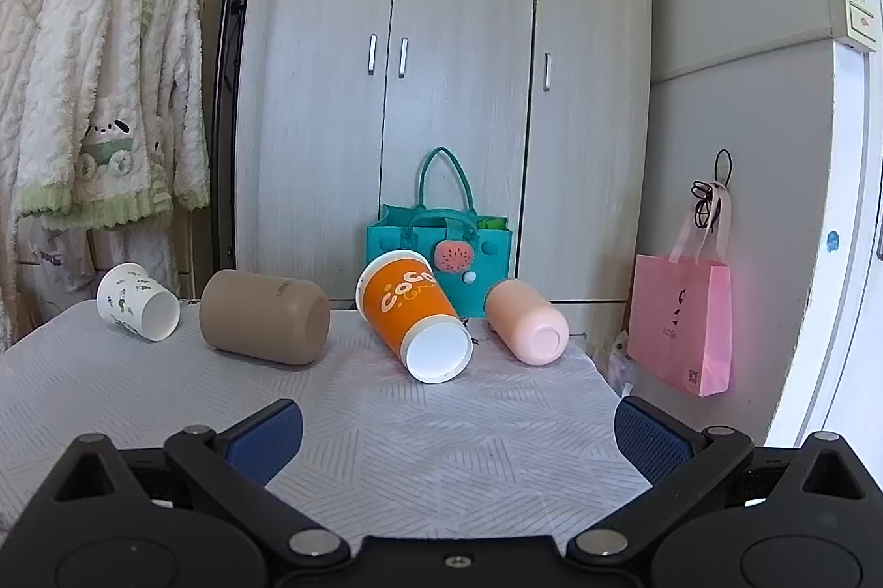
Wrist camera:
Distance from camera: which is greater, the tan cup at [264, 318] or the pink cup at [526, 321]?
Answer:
pink cup
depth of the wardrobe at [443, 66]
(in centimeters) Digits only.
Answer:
107.0
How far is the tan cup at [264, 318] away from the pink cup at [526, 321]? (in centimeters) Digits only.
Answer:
23.4
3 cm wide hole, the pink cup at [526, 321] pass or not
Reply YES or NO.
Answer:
NO
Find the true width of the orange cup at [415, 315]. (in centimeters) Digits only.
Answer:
7.1
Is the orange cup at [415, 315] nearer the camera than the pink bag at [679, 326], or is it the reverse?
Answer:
orange cup
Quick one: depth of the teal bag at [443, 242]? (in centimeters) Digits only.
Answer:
96.1
